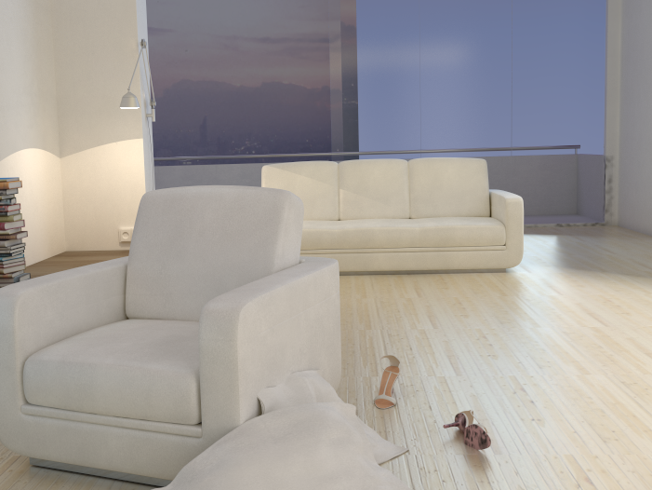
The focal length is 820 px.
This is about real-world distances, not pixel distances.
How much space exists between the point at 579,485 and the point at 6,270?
11.4ft

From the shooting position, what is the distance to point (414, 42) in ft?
30.0

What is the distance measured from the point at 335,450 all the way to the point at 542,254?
523 cm

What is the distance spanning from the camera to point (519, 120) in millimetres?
9229

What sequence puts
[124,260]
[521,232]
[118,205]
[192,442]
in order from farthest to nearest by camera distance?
[118,205], [521,232], [124,260], [192,442]

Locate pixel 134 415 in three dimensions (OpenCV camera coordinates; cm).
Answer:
(-56, 50, 240)

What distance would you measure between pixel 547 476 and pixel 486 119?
7.14 meters

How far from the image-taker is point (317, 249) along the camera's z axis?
6.26m

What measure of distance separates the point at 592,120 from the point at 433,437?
716 cm

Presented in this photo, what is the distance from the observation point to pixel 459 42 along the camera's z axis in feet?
30.0

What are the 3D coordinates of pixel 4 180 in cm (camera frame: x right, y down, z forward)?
(-184, -37, 462)

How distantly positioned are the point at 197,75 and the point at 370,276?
8.92 metres

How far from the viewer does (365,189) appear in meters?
6.77

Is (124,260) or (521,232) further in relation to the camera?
(521,232)

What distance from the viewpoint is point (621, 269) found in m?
6.28

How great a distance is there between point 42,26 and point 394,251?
130 inches

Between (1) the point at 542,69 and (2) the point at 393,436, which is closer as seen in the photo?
(2) the point at 393,436

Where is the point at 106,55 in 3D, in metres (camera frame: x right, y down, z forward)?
(-1.80, -1.55, 6.67)

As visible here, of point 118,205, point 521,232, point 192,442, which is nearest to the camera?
point 192,442

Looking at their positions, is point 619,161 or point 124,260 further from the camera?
point 619,161

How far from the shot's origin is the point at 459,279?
6023 millimetres

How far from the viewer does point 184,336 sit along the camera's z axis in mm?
2661

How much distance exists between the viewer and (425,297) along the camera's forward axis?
5343 millimetres
